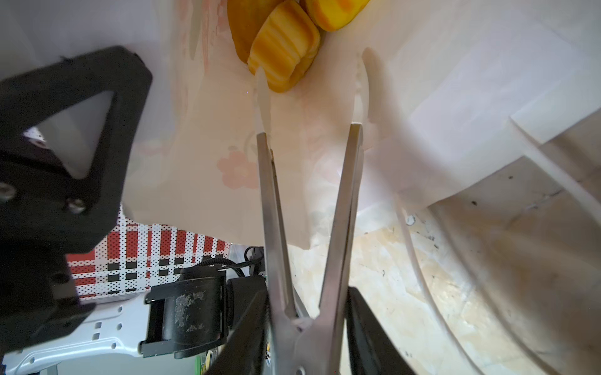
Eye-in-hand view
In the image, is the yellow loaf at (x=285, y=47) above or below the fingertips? above
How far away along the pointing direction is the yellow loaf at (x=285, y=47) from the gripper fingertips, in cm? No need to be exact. about 20 centimeters
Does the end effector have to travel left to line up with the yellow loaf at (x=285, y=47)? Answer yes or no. yes
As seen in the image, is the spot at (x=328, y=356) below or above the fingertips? below
